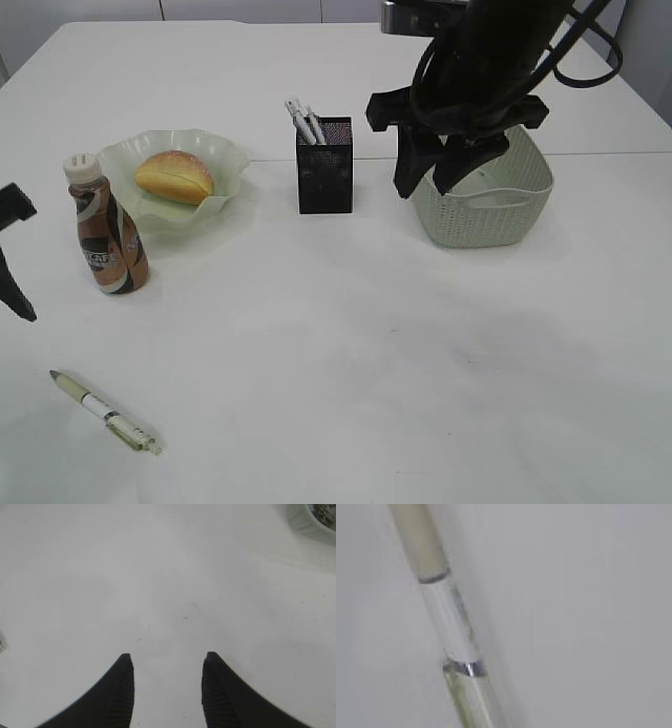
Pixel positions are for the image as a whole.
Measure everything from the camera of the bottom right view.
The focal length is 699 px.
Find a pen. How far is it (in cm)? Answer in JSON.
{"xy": [439, 596], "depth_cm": 23.3}
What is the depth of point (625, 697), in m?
0.278
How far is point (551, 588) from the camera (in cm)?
25.2
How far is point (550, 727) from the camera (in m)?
0.275
